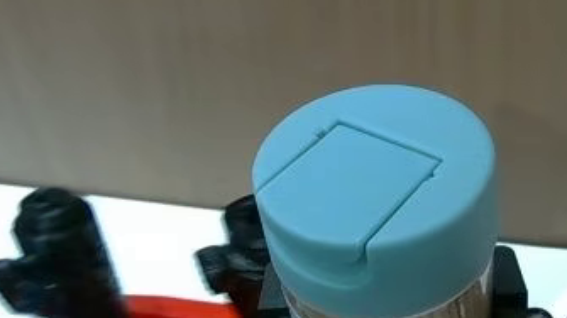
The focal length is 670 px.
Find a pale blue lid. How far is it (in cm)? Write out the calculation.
Location: (373, 180)
Edge pixels: (259, 209), (494, 195)
Span in the image = √((494 − 259)² + (209 − 195)²) = 235 px
True span ≈ 4.1 cm
Depth = focal length × true span / span in the image = 670 × 4.1 / 235 = 11.7 cm
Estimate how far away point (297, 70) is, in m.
0.49
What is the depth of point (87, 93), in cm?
55.3
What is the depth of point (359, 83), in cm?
47.8
